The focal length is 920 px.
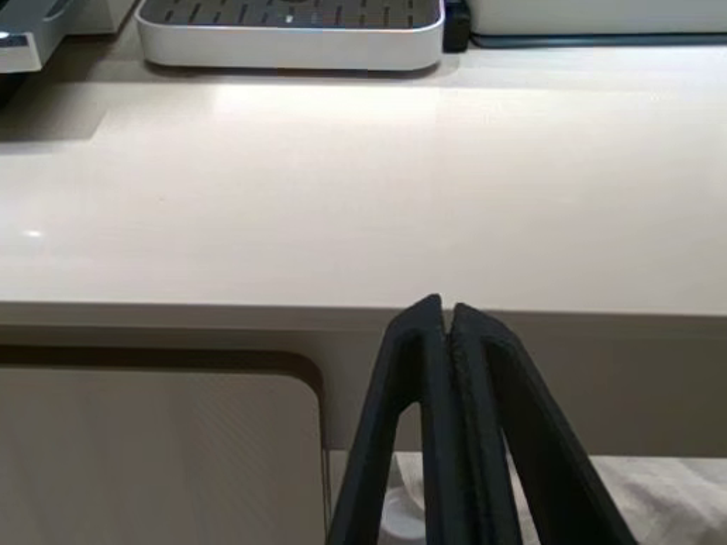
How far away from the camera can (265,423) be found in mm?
439

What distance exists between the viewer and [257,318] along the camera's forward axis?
1.329 feet

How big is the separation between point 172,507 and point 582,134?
0.31m

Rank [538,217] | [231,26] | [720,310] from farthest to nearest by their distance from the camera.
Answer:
[231,26]
[538,217]
[720,310]

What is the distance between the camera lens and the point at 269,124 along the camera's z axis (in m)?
0.53

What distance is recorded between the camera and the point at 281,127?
527mm

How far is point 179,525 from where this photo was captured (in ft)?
1.62

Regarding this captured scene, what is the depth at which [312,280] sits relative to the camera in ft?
1.36

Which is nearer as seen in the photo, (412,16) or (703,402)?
(703,402)

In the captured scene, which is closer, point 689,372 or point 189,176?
point 689,372

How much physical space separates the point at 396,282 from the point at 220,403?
10.2 cm

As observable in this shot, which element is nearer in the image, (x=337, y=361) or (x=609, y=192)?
(x=337, y=361)

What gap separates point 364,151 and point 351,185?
1.41 inches

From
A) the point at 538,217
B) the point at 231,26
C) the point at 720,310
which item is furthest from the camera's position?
the point at 231,26

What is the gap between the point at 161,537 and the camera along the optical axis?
501mm

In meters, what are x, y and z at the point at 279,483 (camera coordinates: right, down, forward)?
(-0.044, 0.110, 0.466)

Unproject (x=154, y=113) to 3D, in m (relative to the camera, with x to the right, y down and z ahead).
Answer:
(-0.122, -0.090, 0.542)

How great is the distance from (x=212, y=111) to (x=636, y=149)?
24.1cm

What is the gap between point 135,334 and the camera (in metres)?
0.42

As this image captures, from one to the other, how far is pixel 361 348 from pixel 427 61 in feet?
0.75

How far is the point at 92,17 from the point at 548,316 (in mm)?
376

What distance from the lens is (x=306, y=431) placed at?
1.443 ft

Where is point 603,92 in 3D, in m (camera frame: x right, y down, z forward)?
(0.144, -0.107, 0.563)
